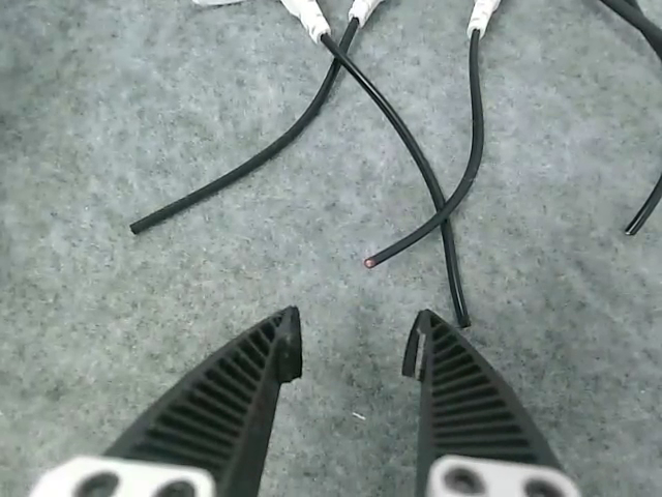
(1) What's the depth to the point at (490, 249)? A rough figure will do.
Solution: About 18 centimeters
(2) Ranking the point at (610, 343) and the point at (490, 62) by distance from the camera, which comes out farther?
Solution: The point at (490, 62)
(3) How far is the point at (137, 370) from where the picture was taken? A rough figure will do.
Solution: About 15 centimeters
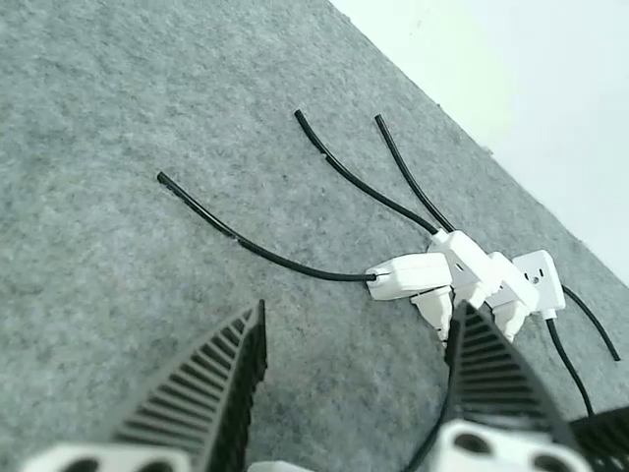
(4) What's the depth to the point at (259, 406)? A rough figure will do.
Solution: About 19 centimeters
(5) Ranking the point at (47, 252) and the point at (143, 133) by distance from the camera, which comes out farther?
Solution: The point at (143, 133)
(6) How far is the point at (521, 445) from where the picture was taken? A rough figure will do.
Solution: About 7 centimeters
